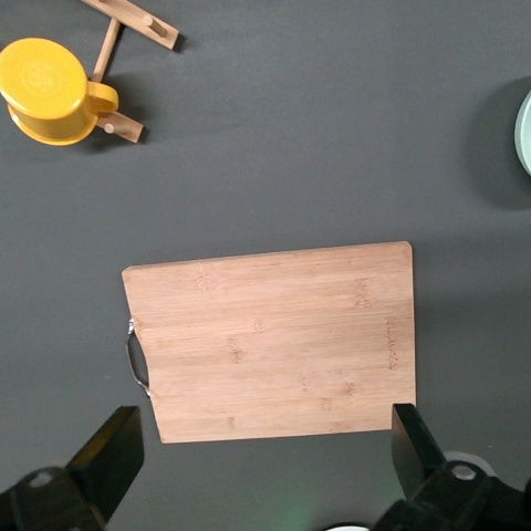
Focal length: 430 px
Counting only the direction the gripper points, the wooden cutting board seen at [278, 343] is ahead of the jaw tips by 34 cm.
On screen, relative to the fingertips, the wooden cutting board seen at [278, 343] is higher.
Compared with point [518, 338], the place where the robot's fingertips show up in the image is lower.
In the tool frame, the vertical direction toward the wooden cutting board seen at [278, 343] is down.
